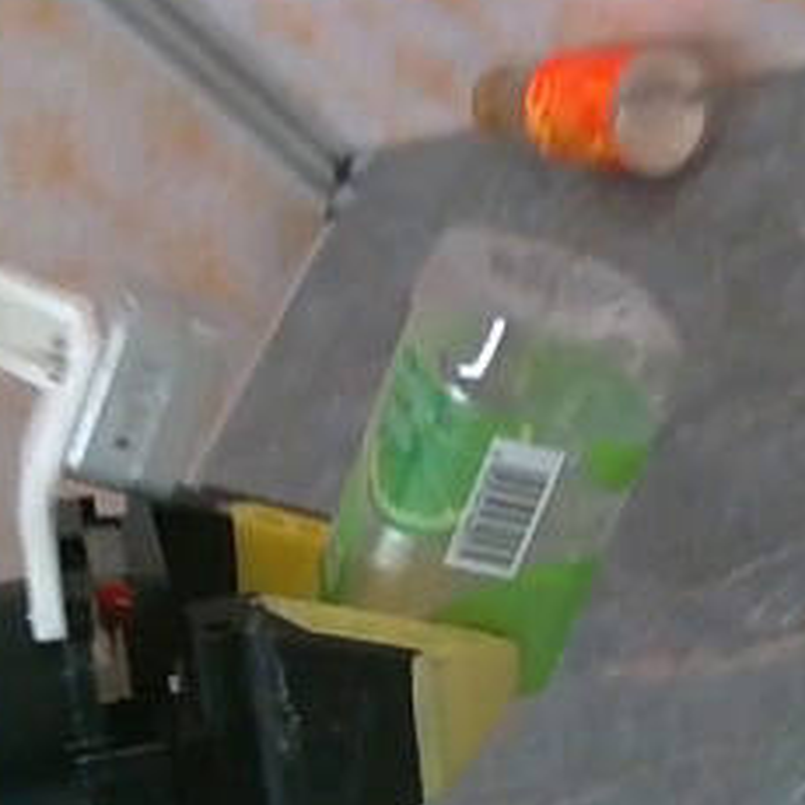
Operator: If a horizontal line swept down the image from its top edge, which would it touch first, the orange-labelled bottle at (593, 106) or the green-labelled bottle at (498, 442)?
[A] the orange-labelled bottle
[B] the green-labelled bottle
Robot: A
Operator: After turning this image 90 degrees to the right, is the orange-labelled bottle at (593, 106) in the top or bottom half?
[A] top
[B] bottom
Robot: B
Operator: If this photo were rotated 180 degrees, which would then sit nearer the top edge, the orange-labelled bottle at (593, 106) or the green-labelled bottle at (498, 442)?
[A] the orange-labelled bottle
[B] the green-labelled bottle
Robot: B
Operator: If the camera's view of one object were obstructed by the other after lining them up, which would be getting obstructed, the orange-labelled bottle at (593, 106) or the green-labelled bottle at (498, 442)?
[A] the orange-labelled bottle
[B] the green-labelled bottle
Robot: A
